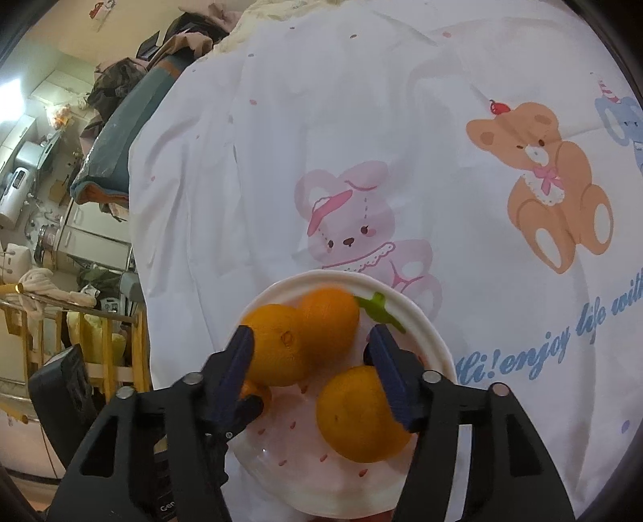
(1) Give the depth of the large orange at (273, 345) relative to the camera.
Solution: Close to 6.1 inches.
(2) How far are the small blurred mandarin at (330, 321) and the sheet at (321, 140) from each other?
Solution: I get 6.8 inches.
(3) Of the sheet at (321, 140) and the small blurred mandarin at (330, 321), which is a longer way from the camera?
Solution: My answer is the sheet.
